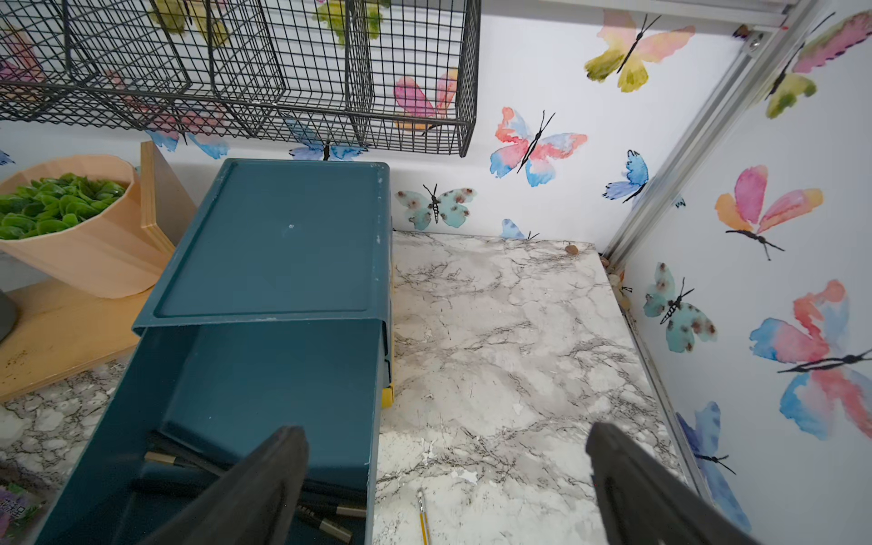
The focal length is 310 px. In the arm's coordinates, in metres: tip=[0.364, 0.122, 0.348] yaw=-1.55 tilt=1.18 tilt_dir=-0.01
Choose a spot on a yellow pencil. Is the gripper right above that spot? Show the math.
Yellow pencil: at (425, 527)
Where the gripper would land: (416, 526)
Error right in the image ~ 0.011 m
Error up in the image ~ 0.000 m
Image right, in the arm's axes = (cos(yaw), sin(yaw)) = (cos(-1.55), sin(-1.55)) = (0.021, -1.000)
Image up, in the arm's axes = (-sin(yaw), cos(yaw)) = (1.000, 0.021)
Move = error right * image right + error up * image up = 0.011 * (0.021, -1.000) + 0.000 * (1.000, 0.021) = (0.000, -0.011) m
Target = tip + move = (0.364, 0.122) + (0.000, -0.011) = (0.364, 0.111) m
Length of the move = sqrt(0.000**2 + (-0.011)**2) = 0.011 m
Lined up (within 0.02 m)? 0.011 < 0.02, so yes
